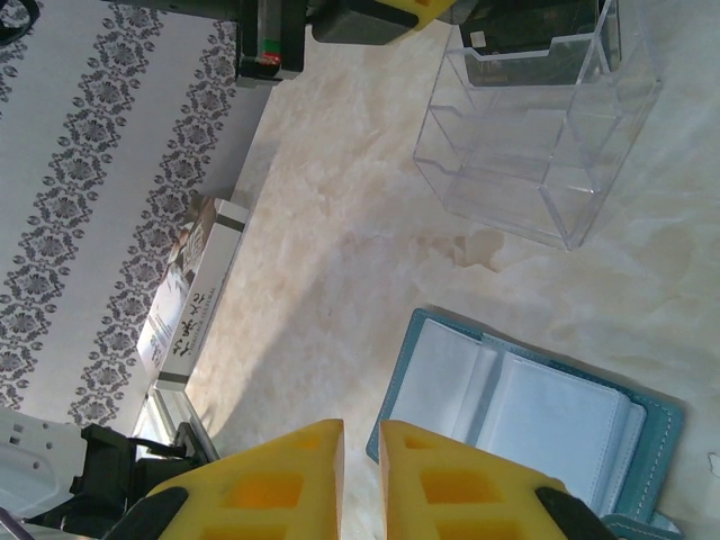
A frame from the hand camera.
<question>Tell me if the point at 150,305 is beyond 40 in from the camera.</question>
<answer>No</answer>
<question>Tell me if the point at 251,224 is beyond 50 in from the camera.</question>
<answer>No</answer>
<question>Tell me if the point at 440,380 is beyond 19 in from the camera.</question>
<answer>No</answer>
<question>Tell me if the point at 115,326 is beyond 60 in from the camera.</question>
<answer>No</answer>
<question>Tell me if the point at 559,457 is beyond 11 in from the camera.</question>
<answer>No</answer>
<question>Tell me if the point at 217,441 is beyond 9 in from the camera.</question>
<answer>Yes</answer>
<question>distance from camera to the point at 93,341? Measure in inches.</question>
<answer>Around 27.2 in</answer>
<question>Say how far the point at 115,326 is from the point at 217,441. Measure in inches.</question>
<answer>Around 13.1 in</answer>
